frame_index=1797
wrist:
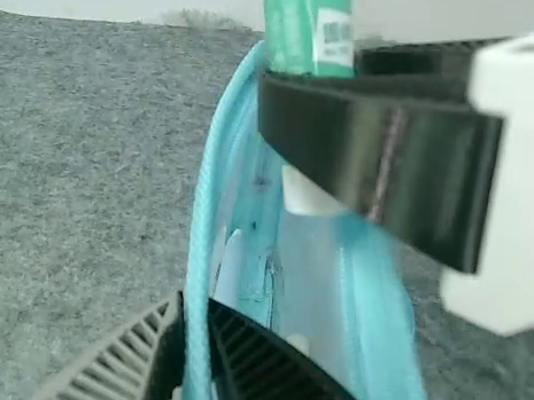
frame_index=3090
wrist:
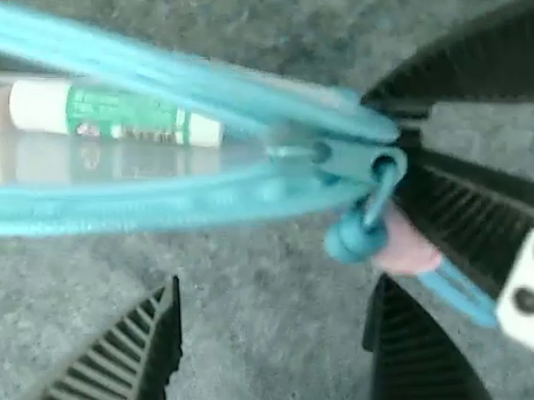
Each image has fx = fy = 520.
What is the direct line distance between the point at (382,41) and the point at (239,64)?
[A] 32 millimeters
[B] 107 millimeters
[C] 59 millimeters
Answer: [C] 59 millimeters
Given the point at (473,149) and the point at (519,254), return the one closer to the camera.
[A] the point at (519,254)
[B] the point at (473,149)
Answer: [A] the point at (519,254)
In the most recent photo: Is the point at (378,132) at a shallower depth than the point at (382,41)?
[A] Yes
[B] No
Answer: [A] Yes
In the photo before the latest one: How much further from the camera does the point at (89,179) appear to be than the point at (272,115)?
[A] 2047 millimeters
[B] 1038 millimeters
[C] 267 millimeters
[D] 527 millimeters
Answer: [C] 267 millimeters
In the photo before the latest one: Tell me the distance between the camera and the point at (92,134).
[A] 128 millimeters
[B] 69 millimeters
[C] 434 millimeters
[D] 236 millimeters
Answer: [C] 434 millimeters
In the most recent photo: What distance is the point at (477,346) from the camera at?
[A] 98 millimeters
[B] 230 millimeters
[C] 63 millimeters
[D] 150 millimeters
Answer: [B] 230 millimeters
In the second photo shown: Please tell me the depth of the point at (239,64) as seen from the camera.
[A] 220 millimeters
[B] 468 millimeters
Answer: [A] 220 millimeters
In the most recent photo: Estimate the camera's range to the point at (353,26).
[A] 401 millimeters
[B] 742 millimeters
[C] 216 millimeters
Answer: [C] 216 millimeters
